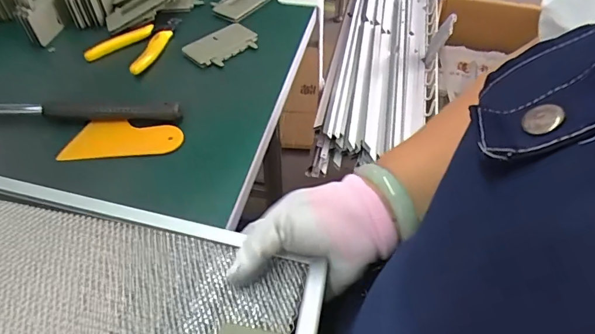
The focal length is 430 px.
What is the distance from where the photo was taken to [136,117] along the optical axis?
0.426 m

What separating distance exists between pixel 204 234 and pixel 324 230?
97 mm

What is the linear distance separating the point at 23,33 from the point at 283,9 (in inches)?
12.44

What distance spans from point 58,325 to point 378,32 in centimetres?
67.8

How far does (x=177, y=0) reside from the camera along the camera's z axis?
0.566 m

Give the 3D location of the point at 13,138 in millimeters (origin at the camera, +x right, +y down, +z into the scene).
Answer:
(-300, -30, 456)

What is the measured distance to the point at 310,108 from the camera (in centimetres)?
155.0

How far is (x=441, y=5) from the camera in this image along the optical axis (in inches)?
37.82

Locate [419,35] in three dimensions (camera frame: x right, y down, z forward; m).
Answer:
(0.235, -0.253, 0.834)

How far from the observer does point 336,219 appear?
298mm

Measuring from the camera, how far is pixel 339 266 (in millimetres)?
312

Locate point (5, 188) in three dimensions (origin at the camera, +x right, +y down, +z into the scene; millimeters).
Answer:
(-249, 19, 369)

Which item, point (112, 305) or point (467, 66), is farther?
point (467, 66)

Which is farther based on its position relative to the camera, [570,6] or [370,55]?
[370,55]

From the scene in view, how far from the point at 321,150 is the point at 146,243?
1.098 feet

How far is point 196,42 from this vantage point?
1.664 ft

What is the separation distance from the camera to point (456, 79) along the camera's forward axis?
97.2 centimetres

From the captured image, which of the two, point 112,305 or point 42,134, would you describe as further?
point 42,134

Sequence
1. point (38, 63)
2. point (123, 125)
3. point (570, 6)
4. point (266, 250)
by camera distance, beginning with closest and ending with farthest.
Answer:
point (570, 6)
point (266, 250)
point (123, 125)
point (38, 63)

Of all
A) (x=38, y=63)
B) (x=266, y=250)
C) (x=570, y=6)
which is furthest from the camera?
(x=38, y=63)

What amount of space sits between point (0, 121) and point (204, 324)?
319mm

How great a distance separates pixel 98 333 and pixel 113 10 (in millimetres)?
416

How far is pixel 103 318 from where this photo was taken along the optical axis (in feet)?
1.042
